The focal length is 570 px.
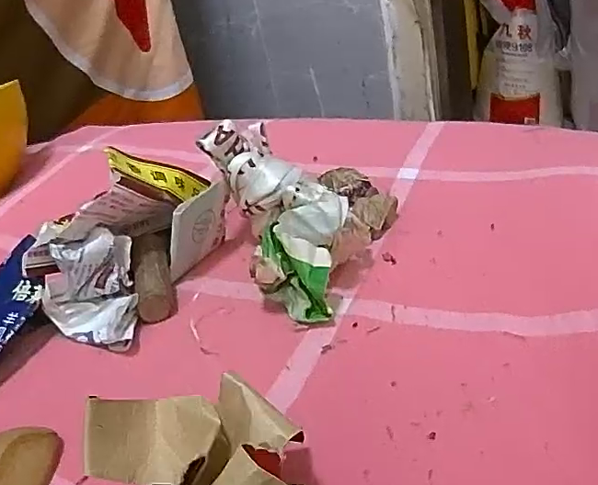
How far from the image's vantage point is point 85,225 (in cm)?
19.0

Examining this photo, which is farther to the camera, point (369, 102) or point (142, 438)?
point (369, 102)

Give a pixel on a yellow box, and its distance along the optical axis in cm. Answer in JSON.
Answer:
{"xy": [153, 174], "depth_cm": 20.9}

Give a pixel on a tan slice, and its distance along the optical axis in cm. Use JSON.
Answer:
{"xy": [10, 478], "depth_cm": 12.7}

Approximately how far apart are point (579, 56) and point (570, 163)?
123.3 centimetres

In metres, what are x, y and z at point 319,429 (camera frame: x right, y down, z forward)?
(0.006, 0.049, 0.143)

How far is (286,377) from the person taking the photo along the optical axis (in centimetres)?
16.3

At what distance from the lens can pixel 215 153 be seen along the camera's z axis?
0.218 meters

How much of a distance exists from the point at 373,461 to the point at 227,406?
4.1cm

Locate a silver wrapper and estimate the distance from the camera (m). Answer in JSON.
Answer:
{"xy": [88, 285], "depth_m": 0.191}

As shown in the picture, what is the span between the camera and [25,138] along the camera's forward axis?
1.103ft

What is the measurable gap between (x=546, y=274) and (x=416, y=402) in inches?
2.75

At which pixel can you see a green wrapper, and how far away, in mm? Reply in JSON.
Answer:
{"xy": [300, 266], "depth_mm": 184}

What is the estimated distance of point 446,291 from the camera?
0.611 feet

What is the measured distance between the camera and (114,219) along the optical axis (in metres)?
0.196

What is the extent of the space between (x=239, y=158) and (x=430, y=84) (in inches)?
21.45

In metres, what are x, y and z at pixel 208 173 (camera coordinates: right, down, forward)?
(-0.048, -0.038, 0.300)

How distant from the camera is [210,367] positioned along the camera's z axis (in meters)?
0.172

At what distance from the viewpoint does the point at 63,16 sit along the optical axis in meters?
0.457

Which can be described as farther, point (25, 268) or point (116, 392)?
point (25, 268)

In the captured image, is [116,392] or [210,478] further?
[116,392]
